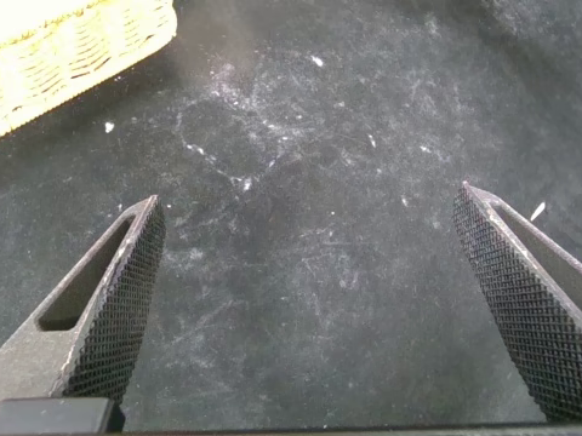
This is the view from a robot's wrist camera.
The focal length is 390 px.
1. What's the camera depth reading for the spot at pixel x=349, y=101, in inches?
12 inches or so.
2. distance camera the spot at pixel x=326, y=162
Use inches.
Depth: 11 inches.
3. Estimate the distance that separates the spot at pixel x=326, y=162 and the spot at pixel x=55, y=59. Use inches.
Just about 7 inches.
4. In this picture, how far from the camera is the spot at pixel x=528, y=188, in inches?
12 inches, roughly.
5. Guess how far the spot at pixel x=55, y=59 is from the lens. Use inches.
Depth: 8 inches.
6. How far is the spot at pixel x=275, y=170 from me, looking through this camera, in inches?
The camera is 10 inches from the spot at pixel x=275, y=170.
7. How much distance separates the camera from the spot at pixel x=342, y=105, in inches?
Maybe 11 inches.
